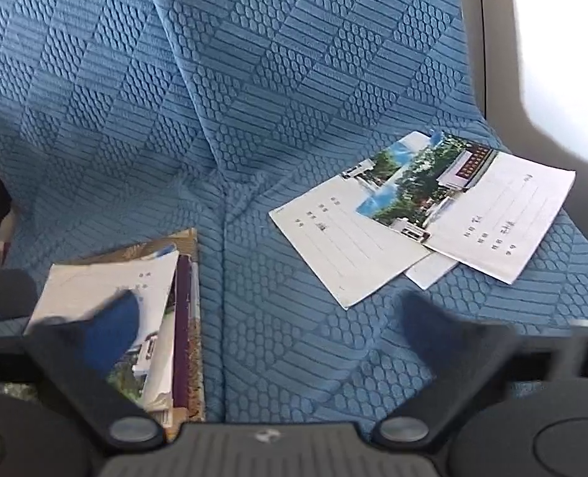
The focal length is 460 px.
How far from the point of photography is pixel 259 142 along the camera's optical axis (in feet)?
1.803

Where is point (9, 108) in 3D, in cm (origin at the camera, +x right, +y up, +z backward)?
(-38.7, 16.9, -52.2)

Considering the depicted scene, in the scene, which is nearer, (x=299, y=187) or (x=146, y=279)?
(x=146, y=279)

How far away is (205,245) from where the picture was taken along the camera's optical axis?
1.678 ft

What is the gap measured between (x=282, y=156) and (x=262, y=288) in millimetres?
189

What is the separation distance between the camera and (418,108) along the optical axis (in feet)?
1.784

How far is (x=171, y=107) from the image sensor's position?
21.10 inches

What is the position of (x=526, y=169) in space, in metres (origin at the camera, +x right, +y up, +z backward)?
(0.258, 0.071, -0.461)

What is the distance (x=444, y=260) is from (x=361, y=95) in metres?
0.230

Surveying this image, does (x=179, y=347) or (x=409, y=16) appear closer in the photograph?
(x=179, y=347)

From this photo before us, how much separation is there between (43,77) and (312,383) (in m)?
0.482

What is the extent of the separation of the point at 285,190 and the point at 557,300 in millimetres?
327

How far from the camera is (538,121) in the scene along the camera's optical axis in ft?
1.790

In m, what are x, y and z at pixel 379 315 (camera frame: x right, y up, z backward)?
(0.075, -0.068, -0.397)

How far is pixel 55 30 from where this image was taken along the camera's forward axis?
464 millimetres

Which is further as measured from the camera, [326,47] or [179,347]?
[326,47]

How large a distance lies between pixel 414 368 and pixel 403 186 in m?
0.217

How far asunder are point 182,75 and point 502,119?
0.469 meters

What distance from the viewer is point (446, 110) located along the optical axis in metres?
0.548

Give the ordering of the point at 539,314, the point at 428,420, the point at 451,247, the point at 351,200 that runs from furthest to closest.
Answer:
the point at 351,200 → the point at 451,247 → the point at 539,314 → the point at 428,420

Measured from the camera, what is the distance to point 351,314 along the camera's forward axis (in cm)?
40.4

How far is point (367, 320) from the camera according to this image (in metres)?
0.396

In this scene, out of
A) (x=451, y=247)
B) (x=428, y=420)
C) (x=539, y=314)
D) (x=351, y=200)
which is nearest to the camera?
(x=428, y=420)
